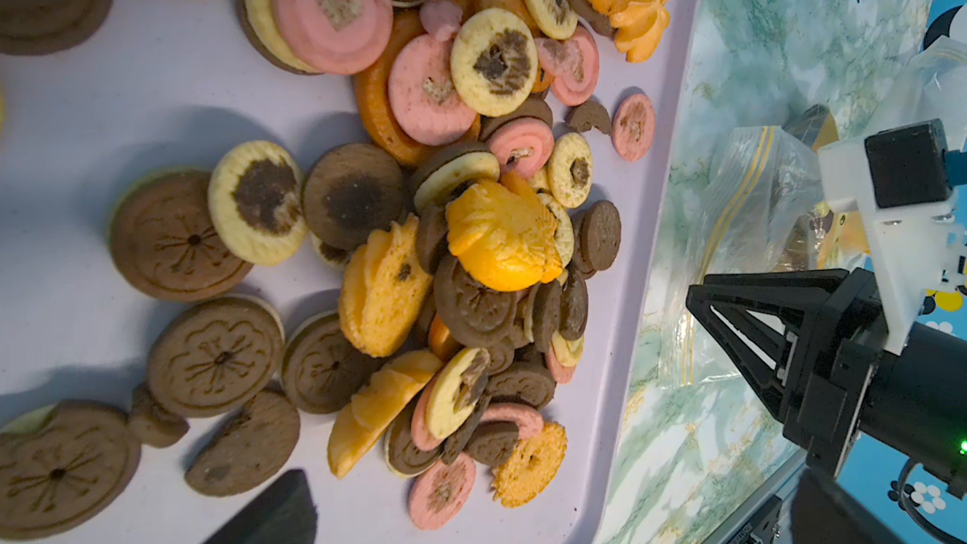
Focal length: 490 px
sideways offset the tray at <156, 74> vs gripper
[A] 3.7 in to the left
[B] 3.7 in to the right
A
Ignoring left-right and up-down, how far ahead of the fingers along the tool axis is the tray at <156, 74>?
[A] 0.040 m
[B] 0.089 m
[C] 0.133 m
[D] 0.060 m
D
